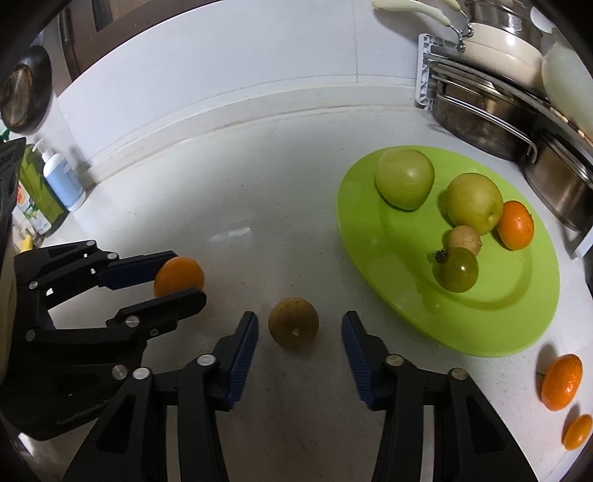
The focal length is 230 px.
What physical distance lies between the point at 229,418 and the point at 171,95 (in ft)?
1.487

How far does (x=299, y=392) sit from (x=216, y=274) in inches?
3.99

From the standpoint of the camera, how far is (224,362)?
0.250 feet

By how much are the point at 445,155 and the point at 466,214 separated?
0.114m

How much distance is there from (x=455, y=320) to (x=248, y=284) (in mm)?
135

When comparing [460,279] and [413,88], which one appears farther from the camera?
[413,88]

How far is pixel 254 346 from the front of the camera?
103 mm

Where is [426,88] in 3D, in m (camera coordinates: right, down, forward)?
(0.241, -0.319, 0.300)

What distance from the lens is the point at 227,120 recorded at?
13.27 inches

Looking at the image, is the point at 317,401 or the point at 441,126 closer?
the point at 317,401

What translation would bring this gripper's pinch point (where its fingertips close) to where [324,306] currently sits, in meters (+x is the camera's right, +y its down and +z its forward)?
(0.014, -0.004, 0.009)

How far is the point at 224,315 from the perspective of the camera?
5.56 inches

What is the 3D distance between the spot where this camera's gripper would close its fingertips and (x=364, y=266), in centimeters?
4.7

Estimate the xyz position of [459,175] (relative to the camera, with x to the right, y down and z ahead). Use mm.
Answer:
(125, -61, 139)

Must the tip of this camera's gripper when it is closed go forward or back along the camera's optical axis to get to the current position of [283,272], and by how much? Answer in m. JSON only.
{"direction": "forward", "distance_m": 0.027}

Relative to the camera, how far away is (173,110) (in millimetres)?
303

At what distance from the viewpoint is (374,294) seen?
13.8 centimetres

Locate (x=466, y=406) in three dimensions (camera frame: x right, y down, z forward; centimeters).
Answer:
(5.5, 5.0, 4.8)

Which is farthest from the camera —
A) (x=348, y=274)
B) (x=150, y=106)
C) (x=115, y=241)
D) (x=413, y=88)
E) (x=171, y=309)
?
(x=413, y=88)

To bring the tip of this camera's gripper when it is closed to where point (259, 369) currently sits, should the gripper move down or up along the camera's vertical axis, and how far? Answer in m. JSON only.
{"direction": "down", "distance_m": 0.029}

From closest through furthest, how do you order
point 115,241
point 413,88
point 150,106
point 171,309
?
1. point 171,309
2. point 115,241
3. point 150,106
4. point 413,88

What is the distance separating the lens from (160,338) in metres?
0.133

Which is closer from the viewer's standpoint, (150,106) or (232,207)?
(232,207)

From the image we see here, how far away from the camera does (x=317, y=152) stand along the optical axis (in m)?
0.249

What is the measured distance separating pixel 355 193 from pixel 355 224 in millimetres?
33

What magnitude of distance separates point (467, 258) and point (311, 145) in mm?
224

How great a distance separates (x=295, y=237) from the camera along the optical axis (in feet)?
0.571
